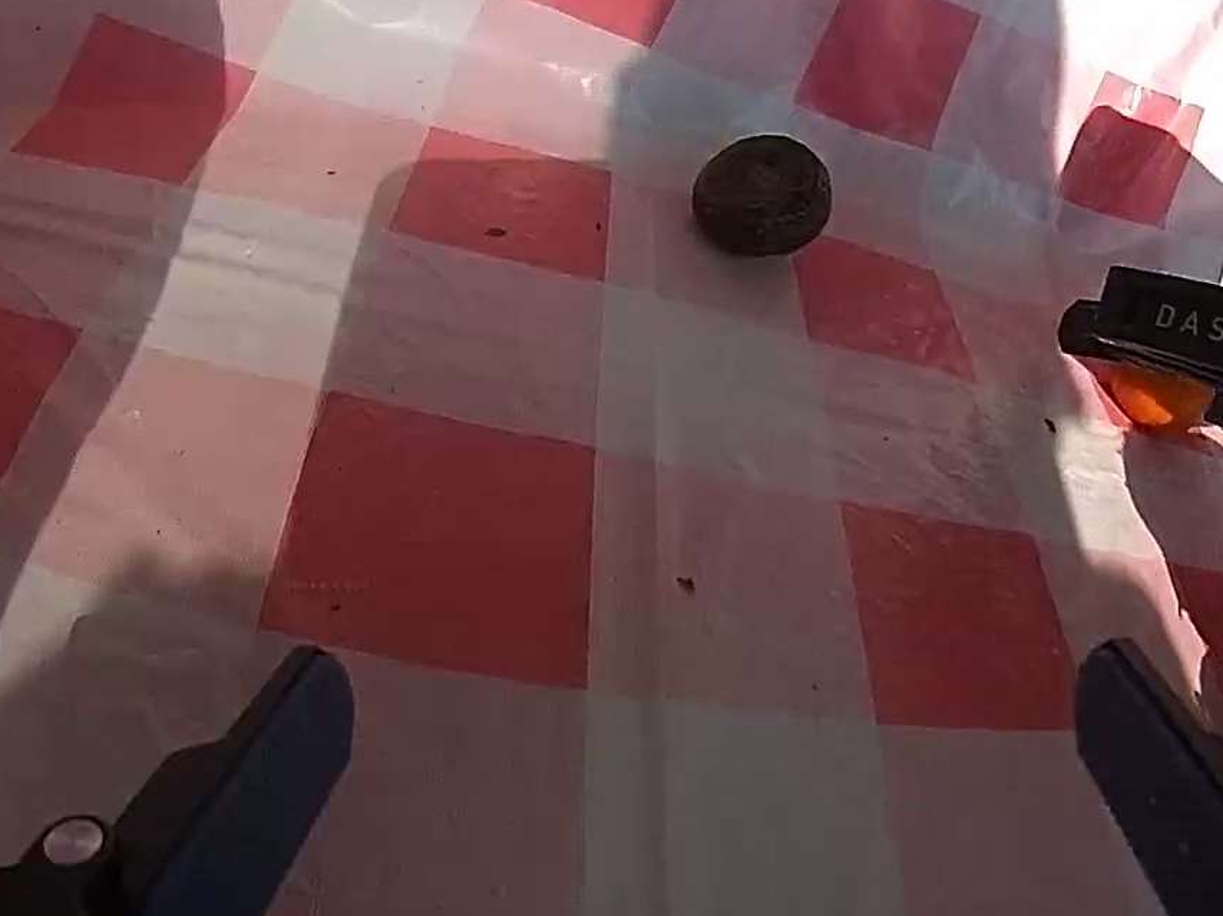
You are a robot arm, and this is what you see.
**If the camera image were flipped horizontally, on which side of the orange at 1159,404 would the dark wrinkled round fruit at 760,192 appear, left or right?**
Right

**Of the dark wrinkled round fruit at 760,192 or the orange at 1159,404, which one would someone be wrong to call the one on the left in this photo?**
The orange

**If you read the image row by row starting at the top edge, which of the dark wrinkled round fruit at 760,192 or the orange at 1159,404 comes up first?**
The dark wrinkled round fruit

**If the photo is cropped starting at the lower edge, would the orange at 1159,404 be removed before the dark wrinkled round fruit at 760,192?**
Yes

